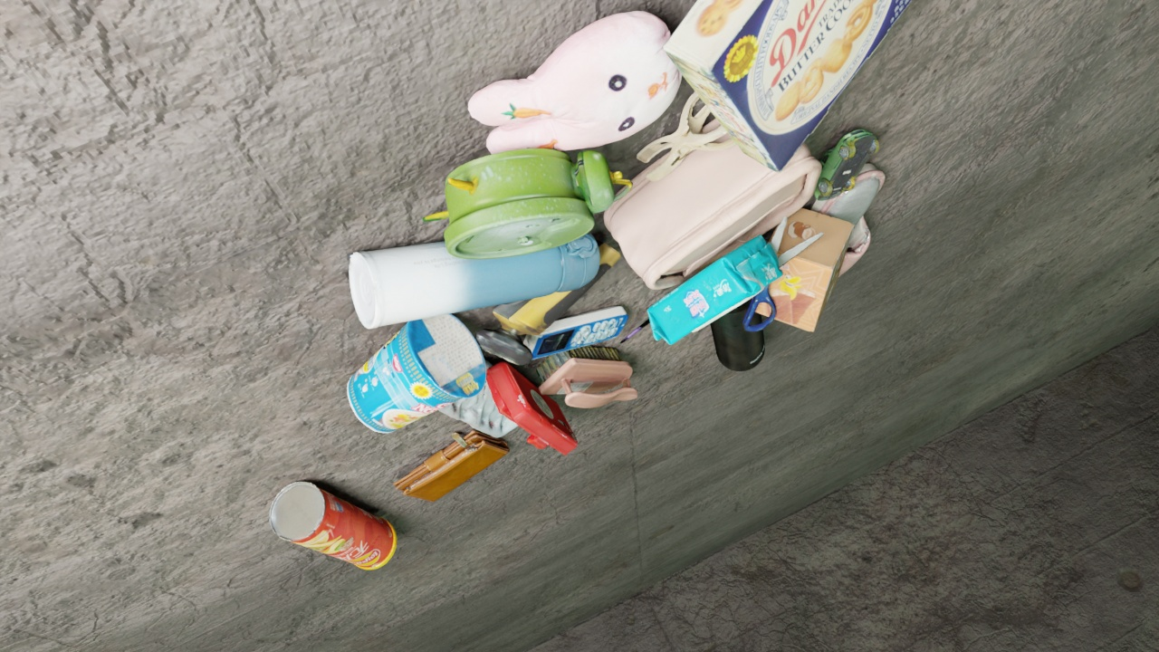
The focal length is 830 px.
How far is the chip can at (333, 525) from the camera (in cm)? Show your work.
Opposite edges: (274, 499), (392, 558)
Real size across the line of sight ≈ 16.6 cm
Apparent size = √((392 - 274)² + (558 - 499)²) = 132 px
Distance from the camera = focal length · real size / apparent size = 830 · 16.6 / 132 = 104.4 cm
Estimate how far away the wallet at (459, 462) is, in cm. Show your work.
Opposite edges: (404, 494), (491, 437)
Real size across the line of sight ≈ 13.7 cm
Apparent size = √((491 - 404)² + (494 - 437)²) = 104 px
Distance from the camera = focal length · real size / apparent size = 830 · 13.7 / 104 = 109.3 cm
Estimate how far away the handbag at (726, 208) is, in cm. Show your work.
Opposite edges: (623, 256), (807, 147)
Real size across the line of sight ≈ 21.4 cm
Apparent size = √((807 - 623)² + (256 - 147)²) = 214 px
Distance from the camera = focal length · real size / apparent size = 830 · 21.4 / 214 = 83.0 cm
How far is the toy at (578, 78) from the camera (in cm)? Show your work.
Opposite edges: (486, 145), (670, 35)
Real size across the line of sight ≈ 15.8 cm
Apparent size = √((670 - 486)² + (145 - 35)²) = 214 px
Distance from the camera = focal length · real size / apparent size = 830 · 15.8 / 214 = 61.3 cm
